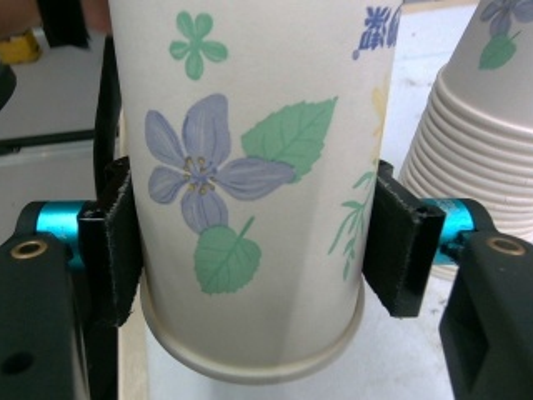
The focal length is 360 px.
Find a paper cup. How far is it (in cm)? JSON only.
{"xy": [254, 77], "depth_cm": 6.2}
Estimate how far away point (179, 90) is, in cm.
6.6
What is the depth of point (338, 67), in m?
0.06
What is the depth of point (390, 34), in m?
0.07
